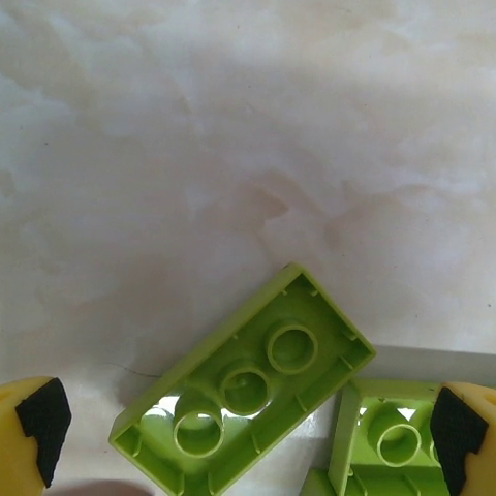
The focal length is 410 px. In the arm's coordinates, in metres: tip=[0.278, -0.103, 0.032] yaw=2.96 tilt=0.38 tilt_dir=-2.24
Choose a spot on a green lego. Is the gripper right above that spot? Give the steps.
Green lego: at (287, 348)
Where the gripper would land: (240, 377)
Offset right in the image ~ 0.013 m
Offset up in the image ~ 0.006 m
Image right, in the arm's axes = (cos(yaw), sin(yaw)) = (cos(2.96), sin(2.96)) = (-0.984, 0.181)
Image up, in the arm's axes = (-sin(yaw), cos(yaw)) = (-0.181, -0.984)
Move = offset right * image right + offset up * image up = 0.013 * (-0.984, 0.181) + 0.006 * (-0.181, -0.984) = (-0.014, -0.004) m
New position = tip + move = (0.278, -0.103) + (-0.014, -0.004) = (0.264, -0.107) m
Length of the move = sqrt((-0.014)**2 + (-0.004)**2) = 0.015 m
Lined up (within 0.02 m)? 0.015 < 0.02, so yes
